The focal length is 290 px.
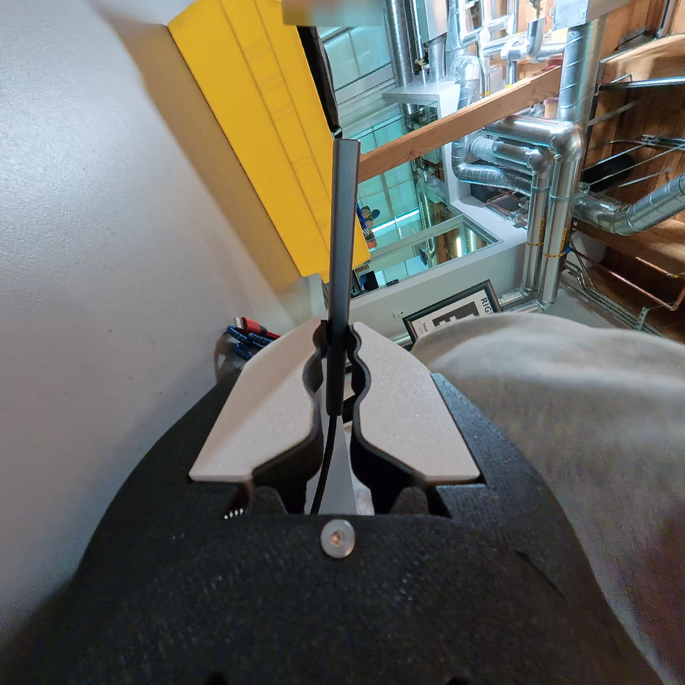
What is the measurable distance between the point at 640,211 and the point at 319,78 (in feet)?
7.268

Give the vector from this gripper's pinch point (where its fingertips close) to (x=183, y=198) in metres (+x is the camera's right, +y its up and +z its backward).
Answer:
(-0.092, 0.076, -0.025)

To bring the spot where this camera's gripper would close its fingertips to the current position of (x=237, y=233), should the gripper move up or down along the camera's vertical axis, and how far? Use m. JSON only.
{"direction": "up", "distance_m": 0.080}

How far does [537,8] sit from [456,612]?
3.328 metres

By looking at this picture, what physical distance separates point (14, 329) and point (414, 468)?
10.0cm

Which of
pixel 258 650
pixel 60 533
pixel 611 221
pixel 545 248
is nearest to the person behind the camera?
pixel 258 650

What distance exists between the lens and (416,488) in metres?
0.062

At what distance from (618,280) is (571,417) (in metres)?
3.775

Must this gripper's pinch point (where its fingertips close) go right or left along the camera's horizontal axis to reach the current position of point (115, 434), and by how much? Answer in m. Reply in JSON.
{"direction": "left", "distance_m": 0.064}

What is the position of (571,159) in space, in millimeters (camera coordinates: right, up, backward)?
(1643, 1315, -2062)

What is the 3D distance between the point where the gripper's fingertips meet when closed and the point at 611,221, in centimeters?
299.7

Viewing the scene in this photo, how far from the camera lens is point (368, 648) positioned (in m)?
0.039

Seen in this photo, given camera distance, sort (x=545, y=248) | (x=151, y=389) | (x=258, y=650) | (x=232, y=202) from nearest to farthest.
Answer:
(x=258, y=650)
(x=151, y=389)
(x=232, y=202)
(x=545, y=248)

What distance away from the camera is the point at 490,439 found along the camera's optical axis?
0.072 m

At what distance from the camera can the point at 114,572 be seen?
4.9 cm

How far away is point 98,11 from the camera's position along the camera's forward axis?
152 millimetres

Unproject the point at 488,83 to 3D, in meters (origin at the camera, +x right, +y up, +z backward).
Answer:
(1.626, 2.873, -3.190)

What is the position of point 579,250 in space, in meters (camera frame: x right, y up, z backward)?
(2.425, 0.943, -2.939)

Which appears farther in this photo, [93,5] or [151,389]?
[93,5]

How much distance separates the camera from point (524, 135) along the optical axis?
7.763ft

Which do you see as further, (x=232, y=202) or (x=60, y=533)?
(x=232, y=202)

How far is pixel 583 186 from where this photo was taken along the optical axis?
2239mm

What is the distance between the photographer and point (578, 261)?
2852mm

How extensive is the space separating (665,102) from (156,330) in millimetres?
3776

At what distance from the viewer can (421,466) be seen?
0.215ft

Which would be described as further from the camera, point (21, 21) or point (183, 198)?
point (183, 198)

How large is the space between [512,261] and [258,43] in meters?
3.548
